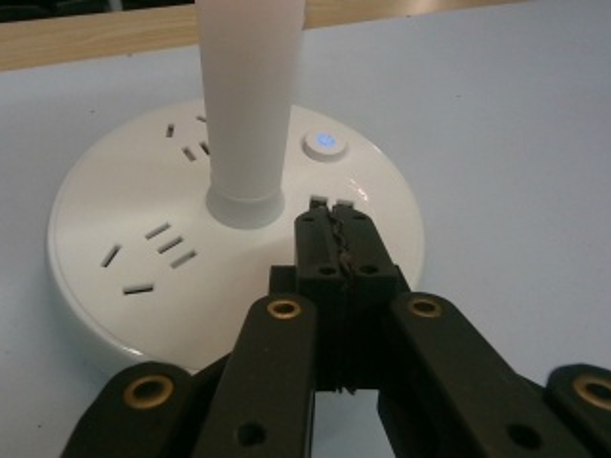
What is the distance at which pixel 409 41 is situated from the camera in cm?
28.0

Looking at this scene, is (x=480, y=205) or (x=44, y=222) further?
(x=480, y=205)

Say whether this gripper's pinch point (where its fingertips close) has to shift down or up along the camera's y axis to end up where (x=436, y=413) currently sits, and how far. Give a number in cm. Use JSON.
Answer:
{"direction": "down", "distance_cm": 1.7}

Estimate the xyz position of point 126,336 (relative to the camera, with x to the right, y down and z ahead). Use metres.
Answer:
(-0.044, 0.027, 0.100)

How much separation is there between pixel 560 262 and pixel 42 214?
0.683 ft

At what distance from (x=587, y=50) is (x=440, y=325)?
1.089 feet

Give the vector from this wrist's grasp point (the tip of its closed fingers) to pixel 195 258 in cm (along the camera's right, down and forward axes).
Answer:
(-3.6, 0.1, 0.2)

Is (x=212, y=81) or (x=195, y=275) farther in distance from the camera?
(x=195, y=275)

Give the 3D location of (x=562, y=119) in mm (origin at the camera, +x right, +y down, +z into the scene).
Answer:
(148, -63, 243)

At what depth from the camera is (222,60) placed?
86mm

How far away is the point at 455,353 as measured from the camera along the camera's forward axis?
61mm

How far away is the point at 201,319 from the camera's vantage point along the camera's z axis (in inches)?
4.13

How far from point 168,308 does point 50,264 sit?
0.122 feet

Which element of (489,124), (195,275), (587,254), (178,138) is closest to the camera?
(195,275)

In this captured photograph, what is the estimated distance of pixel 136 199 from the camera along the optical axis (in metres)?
0.127

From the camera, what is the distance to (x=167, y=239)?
4.67 inches

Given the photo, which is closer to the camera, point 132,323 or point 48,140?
point 132,323

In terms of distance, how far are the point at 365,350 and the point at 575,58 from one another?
31.4 cm

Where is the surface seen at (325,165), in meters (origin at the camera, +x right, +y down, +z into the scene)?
(0.007, -0.023, 0.147)

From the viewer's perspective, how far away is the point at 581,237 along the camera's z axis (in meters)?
0.184

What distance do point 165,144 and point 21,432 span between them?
96 millimetres

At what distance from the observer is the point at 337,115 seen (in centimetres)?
21.8

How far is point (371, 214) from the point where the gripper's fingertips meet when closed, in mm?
30

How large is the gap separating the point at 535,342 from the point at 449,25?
24.4cm

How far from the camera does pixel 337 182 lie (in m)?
0.142

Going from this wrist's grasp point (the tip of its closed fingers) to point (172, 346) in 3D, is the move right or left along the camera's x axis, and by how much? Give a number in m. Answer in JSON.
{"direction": "left", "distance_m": 0.038}

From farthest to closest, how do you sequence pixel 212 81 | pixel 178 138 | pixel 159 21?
pixel 159 21 > pixel 178 138 > pixel 212 81
